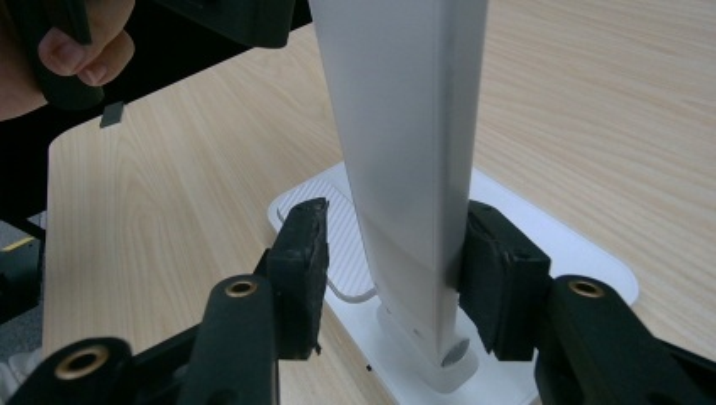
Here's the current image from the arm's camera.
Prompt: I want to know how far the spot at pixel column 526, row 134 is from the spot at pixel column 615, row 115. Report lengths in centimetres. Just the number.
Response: 6.3

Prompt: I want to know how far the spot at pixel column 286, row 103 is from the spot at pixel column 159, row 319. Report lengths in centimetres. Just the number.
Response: 21.5

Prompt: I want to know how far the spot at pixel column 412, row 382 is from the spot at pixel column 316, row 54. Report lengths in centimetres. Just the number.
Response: 34.7

